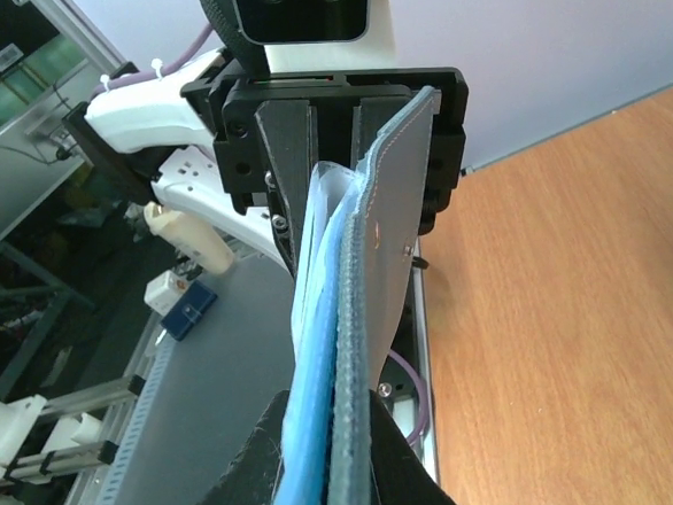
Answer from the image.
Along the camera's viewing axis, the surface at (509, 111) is 673 millimeters out.
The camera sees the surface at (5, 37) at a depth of 673 millimeters.
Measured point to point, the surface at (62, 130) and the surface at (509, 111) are 760 millimeters apart.
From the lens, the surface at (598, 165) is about 535 millimeters away.
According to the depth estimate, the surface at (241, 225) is 453 millimeters from the camera.
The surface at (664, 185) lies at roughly 470 millimeters from the camera.
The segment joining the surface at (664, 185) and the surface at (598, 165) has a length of 79 millimeters.
